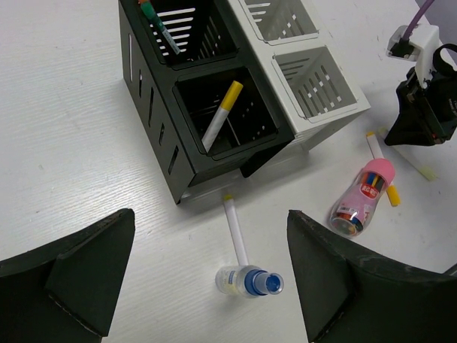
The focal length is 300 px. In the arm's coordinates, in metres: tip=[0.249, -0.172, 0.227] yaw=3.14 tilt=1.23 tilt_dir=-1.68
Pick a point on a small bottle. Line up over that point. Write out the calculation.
Small bottle: pixel (248, 281)
Spot straight below the gripper: (162, 254)
Error right in the picture ≈ 0.068 m
Error up in the picture ≈ -0.031 m
Picture right, in the arm's axes = (cos(yaw), sin(yaw)) = (cos(3.14), sin(3.14)) = (-1.000, 0.002)
Picture up, in the arm's axes = (-sin(yaw), cos(yaw)) = (-0.002, -1.000)
Move = error right · picture right + error up · picture up = 0.068 · (-1.000, 0.002) + (-0.031) · (-0.002, -1.000) = (-0.068, 0.031) m
Target = tip + move = (0.249, -0.172) + (-0.068, 0.031) = (0.181, -0.141) m
Length of the move = √((-0.068)² + 0.031²) = 0.075 m
Lined up before moving (within 0.02 m)? 0.075 ≥ 0.02, so no
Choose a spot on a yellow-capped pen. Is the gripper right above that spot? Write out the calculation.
Yellow-capped pen: pixel (234, 90)
Spot straight below the gripper: (162, 254)
Error right in the picture ≈ 0.051 m
Error up in the picture ≈ 0.155 m
Picture right, in the arm's axes = (cos(yaw), sin(yaw)) = (cos(3.14), sin(3.14)) = (-1.000, 0.002)
Picture up, in the arm's axes = (-sin(yaw), cos(yaw)) = (-0.002, -1.000)
Move = error right · picture right + error up · picture up = 0.051 · (-1.000, 0.002) + 0.155 · (-0.002, -1.000) = (-0.051, -0.155) m
Target = tip + move = (0.249, -0.172) + (-0.051, -0.155) = (0.198, -0.327) m
Length of the move = √((-0.051)² + (-0.155)²) = 0.163 m
Lined up (within 0.02 m)? 0.163 ≥ 0.02, so no
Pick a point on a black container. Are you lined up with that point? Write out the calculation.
Black container: pixel (177, 92)
Spot straight below the gripper: (162, 254)
Error right in the picture ≈ -0.009 m (measured in the arm's xy plane; from this camera angle, the point appears right of the landing spot)
Error up in the picture ≈ 0.129 m
Picture right, in the arm's axes = (cos(yaw), sin(yaw)) = (cos(3.14), sin(3.14)) = (-1.000, 0.002)
Picture up, in the arm's axes = (-sin(yaw), cos(yaw)) = (-0.002, -1.000)
Move = error right · picture right + error up · picture up = -0.009 · (-1.000, 0.002) + 0.129 · (-0.002, -1.000) = (0.009, -0.129) m
Target = tip + move = (0.249, -0.172) + (0.009, -0.129) = (0.258, -0.301) m
Length of the move = √(0.009² + (-0.129)²) = 0.129 m
Lined up (within 0.02 m)? 0.129 ≥ 0.02, so no
